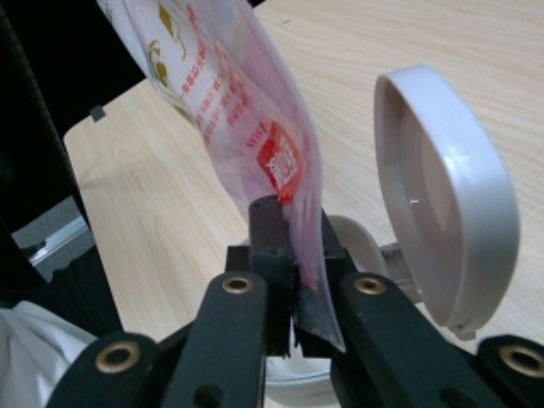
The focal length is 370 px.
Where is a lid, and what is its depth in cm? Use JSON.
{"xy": [459, 189], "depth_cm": 8.2}
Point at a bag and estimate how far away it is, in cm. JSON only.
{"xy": [199, 46], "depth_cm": 12.4}
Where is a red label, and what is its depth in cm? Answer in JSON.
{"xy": [279, 157], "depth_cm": 10.2}
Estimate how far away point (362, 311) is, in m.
0.065
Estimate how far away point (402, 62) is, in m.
0.398
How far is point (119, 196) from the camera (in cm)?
42.9
